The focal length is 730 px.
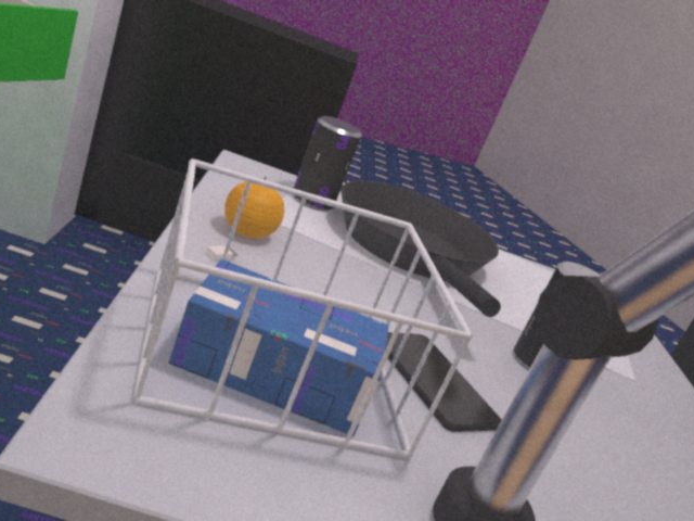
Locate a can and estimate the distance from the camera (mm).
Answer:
(326, 161), 1020 mm

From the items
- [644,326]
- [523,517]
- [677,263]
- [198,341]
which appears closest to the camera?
[677,263]

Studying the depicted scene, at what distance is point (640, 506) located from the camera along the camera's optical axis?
2.193 ft

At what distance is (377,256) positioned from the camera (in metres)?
0.975

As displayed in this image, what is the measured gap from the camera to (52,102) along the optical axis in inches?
78.09

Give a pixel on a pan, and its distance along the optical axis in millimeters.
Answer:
(433, 232), 1136 millimeters

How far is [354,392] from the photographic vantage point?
588 mm

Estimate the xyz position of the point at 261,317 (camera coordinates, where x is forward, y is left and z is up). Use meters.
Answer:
(0.594, 0.069, -0.046)

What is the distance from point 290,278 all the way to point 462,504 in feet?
1.216

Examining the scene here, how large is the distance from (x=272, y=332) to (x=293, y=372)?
1.49 inches

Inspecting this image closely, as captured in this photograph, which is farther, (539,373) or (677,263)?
(539,373)

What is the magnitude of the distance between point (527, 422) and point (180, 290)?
0.367m

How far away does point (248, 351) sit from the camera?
1.924ft

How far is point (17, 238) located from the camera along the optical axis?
2.131 m

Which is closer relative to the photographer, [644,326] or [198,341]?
[644,326]

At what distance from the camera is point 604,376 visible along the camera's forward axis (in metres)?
0.900

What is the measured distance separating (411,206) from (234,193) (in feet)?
1.215

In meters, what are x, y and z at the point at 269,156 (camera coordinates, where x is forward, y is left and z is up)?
(2.300, 0.244, 0.325)

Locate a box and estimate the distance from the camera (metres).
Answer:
[281,348], 0.582 metres

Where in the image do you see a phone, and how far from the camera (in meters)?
(459,394), 0.713 meters

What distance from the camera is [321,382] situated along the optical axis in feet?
1.932
